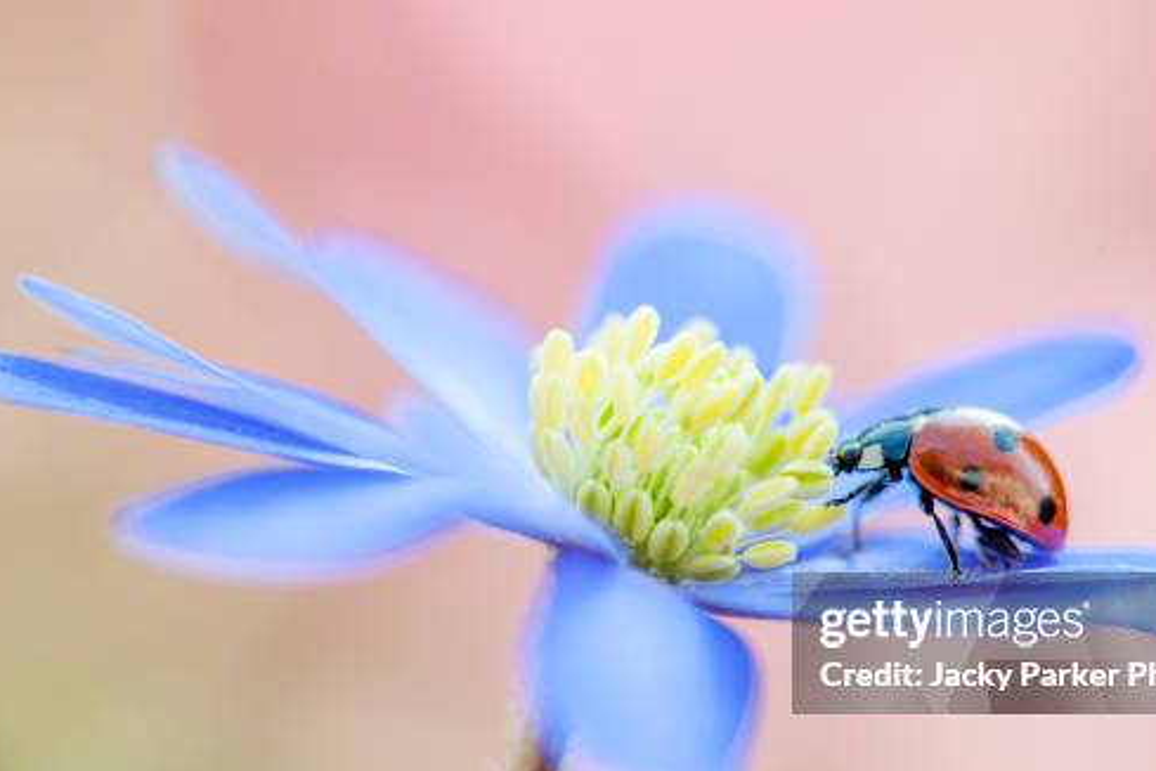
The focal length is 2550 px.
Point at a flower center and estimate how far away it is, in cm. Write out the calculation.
Pixel: (684, 445)
Opposite edges: (533, 372), (838, 516)
Span in pixels = √((838 - 533)² + (516 - 372)²) = 337 px
Physical span ≈ 1.1 cm
Depth = focal length · physical span / span in pixels = 2550 · 1.1 / 337 = 8.3 cm
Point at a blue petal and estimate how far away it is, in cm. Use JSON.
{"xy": [1038, 582], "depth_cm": 7.4}
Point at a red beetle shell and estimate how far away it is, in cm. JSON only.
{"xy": [991, 471], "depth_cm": 7.6}
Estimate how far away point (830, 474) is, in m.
0.081
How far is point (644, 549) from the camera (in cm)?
7.7
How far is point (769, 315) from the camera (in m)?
0.095
